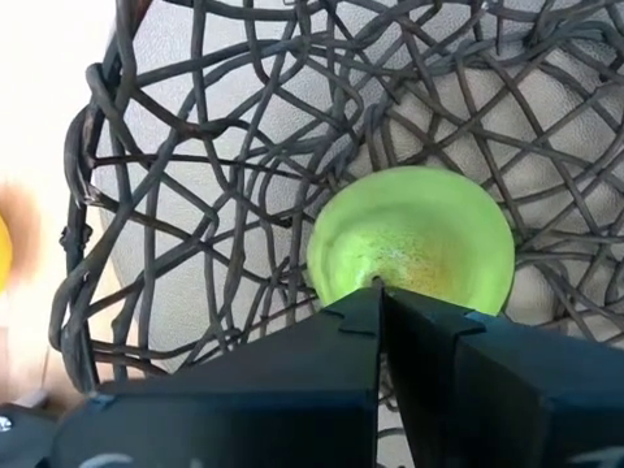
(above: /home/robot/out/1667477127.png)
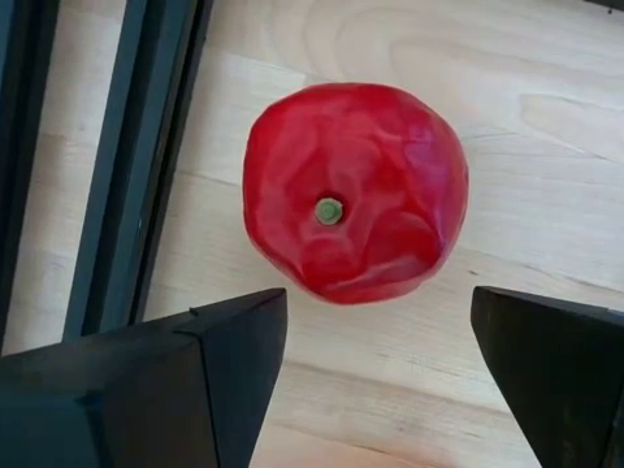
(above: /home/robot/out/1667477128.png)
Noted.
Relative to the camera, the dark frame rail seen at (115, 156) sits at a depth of 15.1 cm.
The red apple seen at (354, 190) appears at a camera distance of 10.5 cm.
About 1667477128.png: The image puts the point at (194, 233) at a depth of 17.0 cm.
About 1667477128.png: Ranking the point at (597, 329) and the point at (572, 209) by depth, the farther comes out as the point at (572, 209).
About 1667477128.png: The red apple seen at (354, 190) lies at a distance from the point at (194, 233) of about 8.7 cm.
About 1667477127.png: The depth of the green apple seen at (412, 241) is 12.1 cm.
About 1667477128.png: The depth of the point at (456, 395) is 17.1 cm.
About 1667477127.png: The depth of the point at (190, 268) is 22.8 cm.
